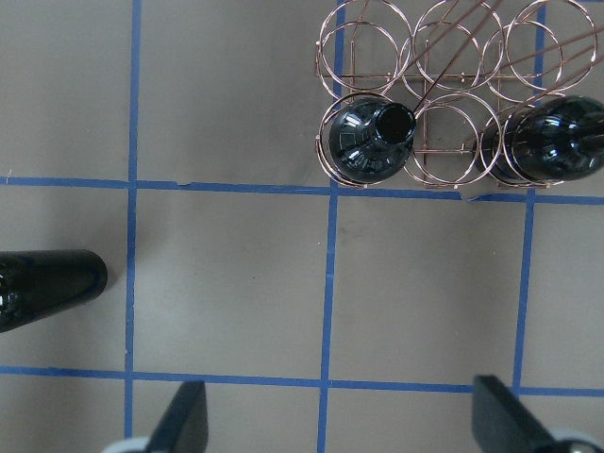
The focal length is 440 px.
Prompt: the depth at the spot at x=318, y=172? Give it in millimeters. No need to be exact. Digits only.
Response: 528

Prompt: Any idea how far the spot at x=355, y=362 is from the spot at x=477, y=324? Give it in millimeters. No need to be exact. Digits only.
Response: 158

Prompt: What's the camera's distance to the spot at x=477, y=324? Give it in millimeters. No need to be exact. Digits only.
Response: 538

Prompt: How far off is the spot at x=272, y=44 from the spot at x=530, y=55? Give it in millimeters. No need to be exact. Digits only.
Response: 309

